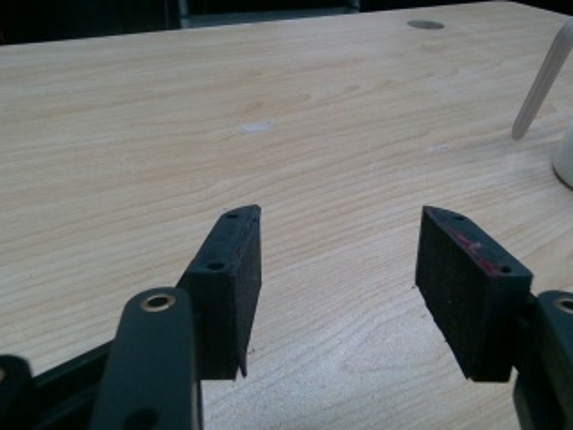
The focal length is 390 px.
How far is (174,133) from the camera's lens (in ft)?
0.892

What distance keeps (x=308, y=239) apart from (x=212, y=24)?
1574 mm

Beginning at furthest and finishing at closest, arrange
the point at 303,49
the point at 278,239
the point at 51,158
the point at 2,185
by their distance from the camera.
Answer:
1. the point at 303,49
2. the point at 51,158
3. the point at 2,185
4. the point at 278,239

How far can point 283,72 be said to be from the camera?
14.37 inches

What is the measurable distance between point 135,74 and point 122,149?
13.7cm

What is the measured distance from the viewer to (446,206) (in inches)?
8.28

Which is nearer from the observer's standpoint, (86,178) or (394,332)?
(394,332)

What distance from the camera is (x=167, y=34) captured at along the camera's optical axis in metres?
0.452

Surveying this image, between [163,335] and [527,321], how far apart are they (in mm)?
63

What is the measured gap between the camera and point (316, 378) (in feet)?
0.442

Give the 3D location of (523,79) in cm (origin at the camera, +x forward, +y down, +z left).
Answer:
(36.1, -13.0, -22.7)

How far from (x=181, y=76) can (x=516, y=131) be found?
27.5 centimetres

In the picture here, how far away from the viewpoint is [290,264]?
17.7 cm

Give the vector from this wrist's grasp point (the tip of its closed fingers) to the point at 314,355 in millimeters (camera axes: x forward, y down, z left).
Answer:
(29, 44, 4)

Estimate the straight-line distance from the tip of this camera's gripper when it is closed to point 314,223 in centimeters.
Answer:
8.7

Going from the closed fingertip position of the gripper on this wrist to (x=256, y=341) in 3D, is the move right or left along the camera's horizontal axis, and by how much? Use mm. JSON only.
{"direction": "left", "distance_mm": 25}

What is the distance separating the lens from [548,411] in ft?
0.196

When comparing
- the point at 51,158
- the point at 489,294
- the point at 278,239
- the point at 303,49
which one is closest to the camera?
the point at 489,294

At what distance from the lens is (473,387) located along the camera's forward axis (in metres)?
0.131

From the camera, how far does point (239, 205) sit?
8.28 inches

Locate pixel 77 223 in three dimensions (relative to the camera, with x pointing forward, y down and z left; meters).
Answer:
(0.199, 0.004, 0.105)

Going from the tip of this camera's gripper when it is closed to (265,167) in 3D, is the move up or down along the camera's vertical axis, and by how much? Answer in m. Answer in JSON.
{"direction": "up", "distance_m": 0.037}

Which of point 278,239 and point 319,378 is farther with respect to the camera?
point 278,239

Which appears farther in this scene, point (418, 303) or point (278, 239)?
point (278, 239)

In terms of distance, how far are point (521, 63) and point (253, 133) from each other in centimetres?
31.5

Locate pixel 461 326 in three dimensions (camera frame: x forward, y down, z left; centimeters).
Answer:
(7.9, 2.3, -3.6)

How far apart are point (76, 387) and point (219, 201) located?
0.503ft
